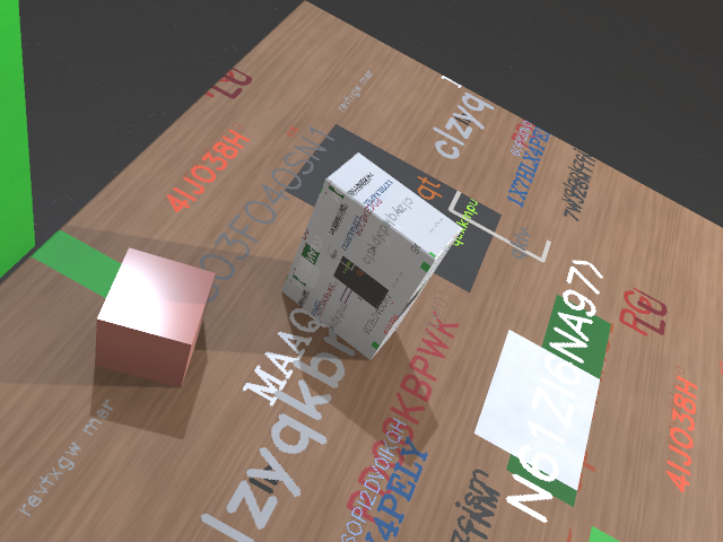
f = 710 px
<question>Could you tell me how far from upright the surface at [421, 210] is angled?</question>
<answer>approximately 90 degrees</answer>
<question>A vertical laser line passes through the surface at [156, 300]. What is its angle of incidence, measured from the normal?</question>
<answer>approximately 0 degrees</answer>
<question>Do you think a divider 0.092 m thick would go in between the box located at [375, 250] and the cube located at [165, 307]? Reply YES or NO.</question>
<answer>NO</answer>
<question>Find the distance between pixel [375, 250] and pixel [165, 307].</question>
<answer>approximately 0.116 m</answer>
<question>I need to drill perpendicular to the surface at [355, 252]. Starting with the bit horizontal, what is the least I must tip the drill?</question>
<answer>approximately 0 degrees</answer>
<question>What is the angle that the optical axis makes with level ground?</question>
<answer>approximately 49 degrees</answer>
